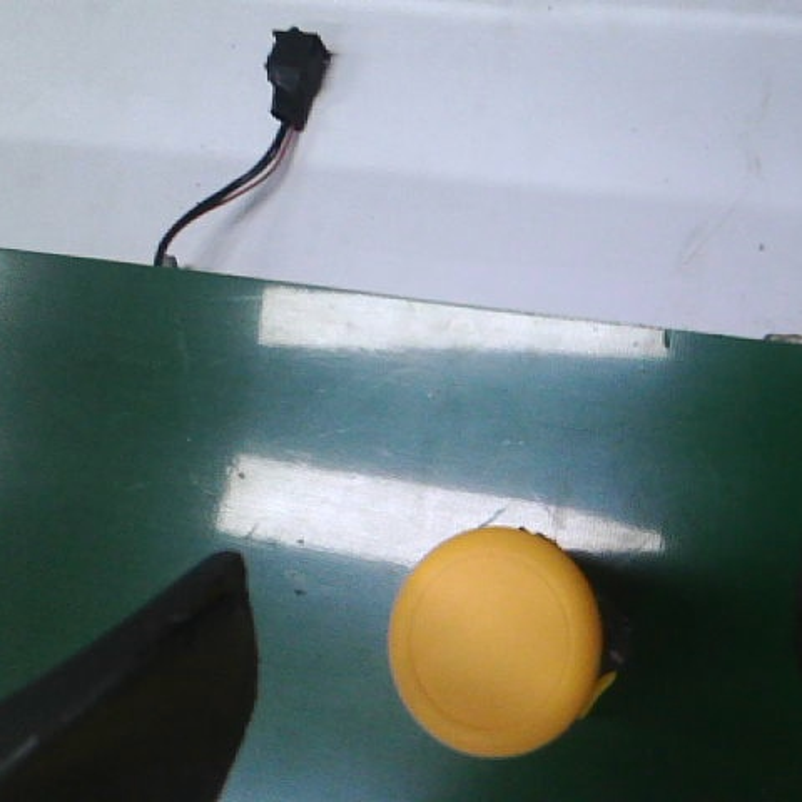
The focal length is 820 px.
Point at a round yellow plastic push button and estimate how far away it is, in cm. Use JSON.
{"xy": [497, 639], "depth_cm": 13.7}
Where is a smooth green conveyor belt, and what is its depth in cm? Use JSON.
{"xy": [189, 403], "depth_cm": 24.4}
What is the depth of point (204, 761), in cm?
9.9
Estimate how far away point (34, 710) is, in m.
0.077
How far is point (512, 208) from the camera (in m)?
0.319
